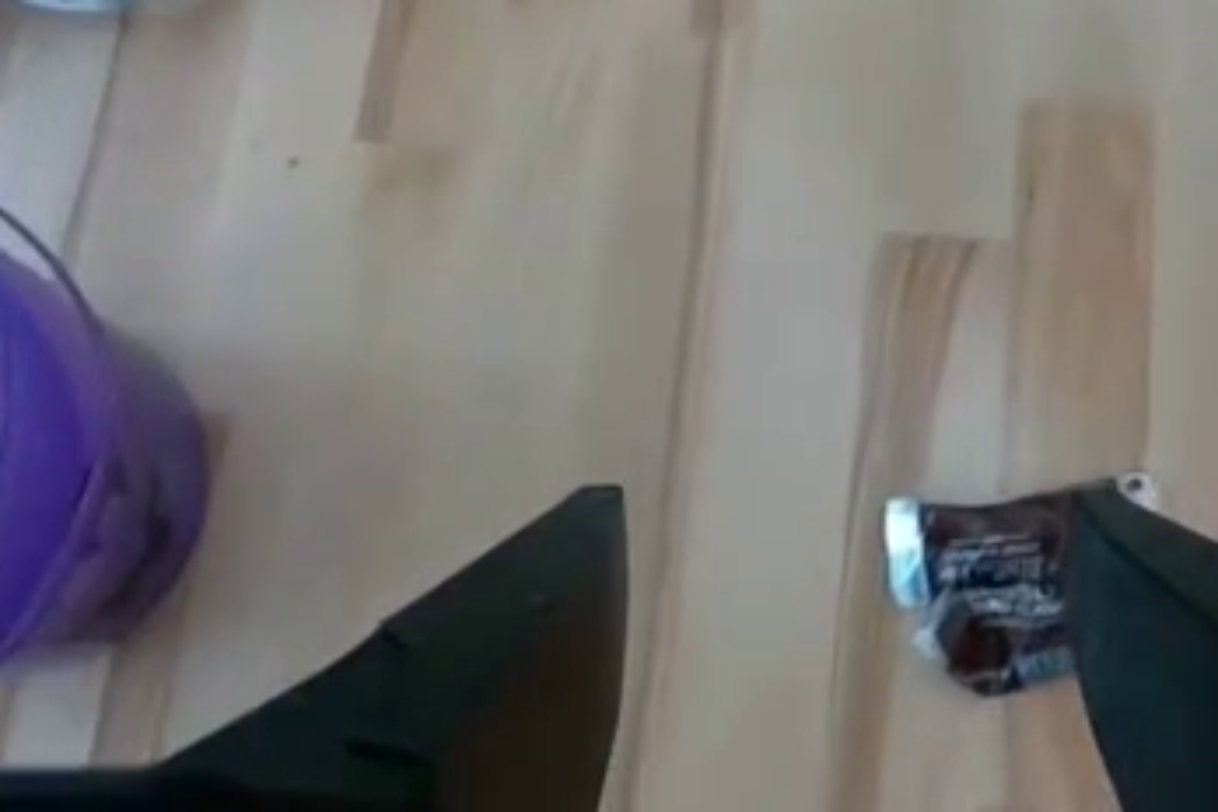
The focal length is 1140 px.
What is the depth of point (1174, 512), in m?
0.33
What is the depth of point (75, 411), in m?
0.28
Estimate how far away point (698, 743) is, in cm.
32.6
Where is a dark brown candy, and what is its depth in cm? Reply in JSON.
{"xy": [992, 568], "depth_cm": 31.9}
